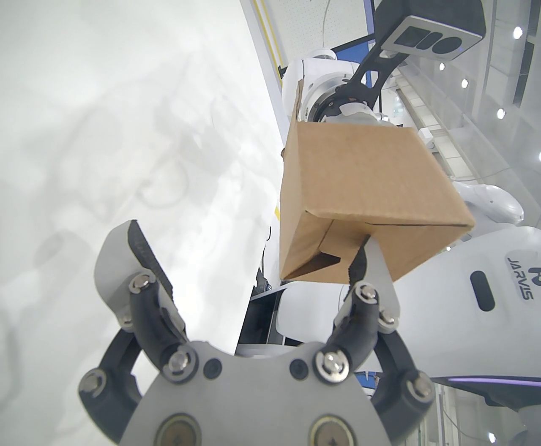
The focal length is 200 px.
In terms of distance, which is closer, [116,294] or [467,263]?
[116,294]

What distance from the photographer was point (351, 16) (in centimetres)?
197.0

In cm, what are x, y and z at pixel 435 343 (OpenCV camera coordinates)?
(30.5, 20.0, 32.5)

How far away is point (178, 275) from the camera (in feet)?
0.846

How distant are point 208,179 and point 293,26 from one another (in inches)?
115.51

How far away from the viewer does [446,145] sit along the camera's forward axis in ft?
13.724

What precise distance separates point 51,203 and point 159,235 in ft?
0.338

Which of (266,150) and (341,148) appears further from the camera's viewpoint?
(266,150)

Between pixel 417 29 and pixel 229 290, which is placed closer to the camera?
pixel 417 29

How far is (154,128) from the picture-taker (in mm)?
238

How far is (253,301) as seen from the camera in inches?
32.91

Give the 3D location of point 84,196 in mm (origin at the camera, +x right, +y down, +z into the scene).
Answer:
(-150, -26, 167)

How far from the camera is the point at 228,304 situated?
0.352 meters

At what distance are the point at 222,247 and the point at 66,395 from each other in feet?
0.814

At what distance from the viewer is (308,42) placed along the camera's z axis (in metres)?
2.267

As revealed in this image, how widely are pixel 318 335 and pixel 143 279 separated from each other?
0.509 metres

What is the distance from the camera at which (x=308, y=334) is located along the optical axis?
0.499 m

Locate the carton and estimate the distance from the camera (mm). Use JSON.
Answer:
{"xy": [363, 186], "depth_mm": 94}
